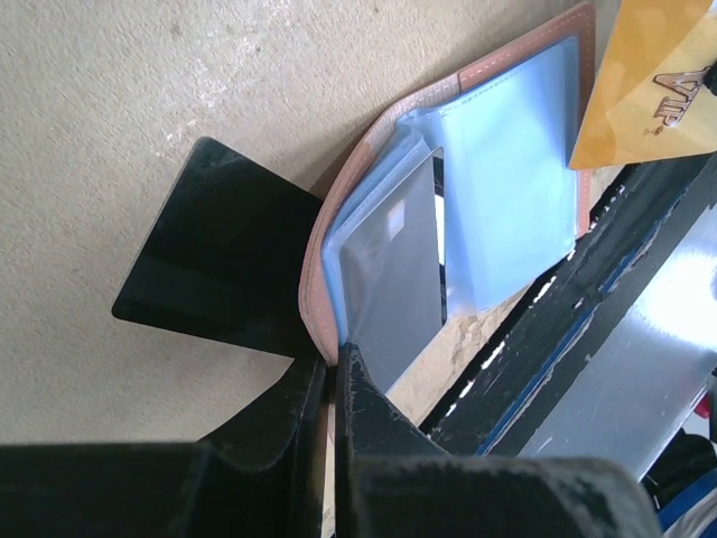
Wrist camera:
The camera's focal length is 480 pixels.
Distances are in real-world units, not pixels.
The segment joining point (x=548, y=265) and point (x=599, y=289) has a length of eleven centimetres.
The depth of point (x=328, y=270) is thirteen centimetres.
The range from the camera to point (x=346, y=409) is nine centimetres.
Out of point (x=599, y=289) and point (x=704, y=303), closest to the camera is point (x=599, y=289).
